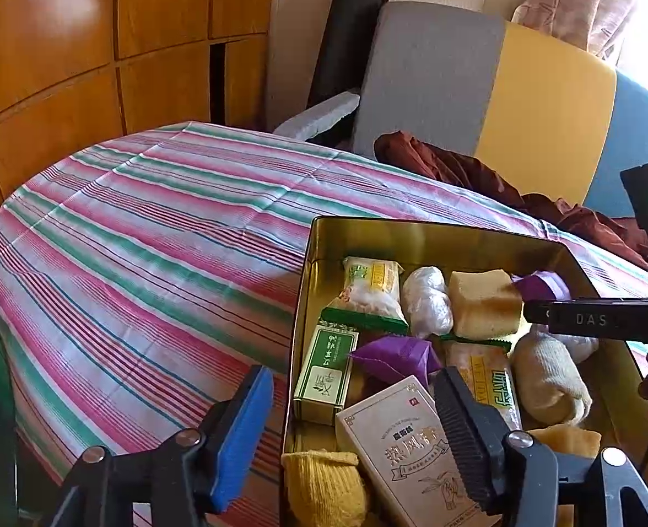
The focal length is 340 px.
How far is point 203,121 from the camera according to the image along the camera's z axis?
104.9 centimetres

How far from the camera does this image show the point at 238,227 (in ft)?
1.219

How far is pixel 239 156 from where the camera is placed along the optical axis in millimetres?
523

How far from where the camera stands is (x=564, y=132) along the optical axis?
0.742 metres

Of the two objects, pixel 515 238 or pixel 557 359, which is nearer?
pixel 557 359

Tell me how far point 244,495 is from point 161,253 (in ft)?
0.851

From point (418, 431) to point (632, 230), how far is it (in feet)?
2.348

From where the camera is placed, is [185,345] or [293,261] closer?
[185,345]

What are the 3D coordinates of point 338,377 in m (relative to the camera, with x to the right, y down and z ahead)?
(0.008, 0.071, 0.203)

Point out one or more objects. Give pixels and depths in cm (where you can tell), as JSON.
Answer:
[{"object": "gold tin box", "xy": [312, 249]}, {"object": "beige carton", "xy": [404, 464], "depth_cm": 13.9}]

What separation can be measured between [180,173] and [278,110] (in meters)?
1.038

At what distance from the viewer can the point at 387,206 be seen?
1.393 ft

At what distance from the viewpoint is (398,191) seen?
0.456 meters

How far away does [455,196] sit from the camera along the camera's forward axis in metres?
0.455

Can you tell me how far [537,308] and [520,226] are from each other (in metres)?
0.243

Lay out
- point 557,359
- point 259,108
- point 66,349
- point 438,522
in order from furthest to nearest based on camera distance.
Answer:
1. point 259,108
2. point 66,349
3. point 557,359
4. point 438,522

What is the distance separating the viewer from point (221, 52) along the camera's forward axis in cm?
94.5

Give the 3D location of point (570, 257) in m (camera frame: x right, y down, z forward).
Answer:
(0.260, -0.010, 0.290)
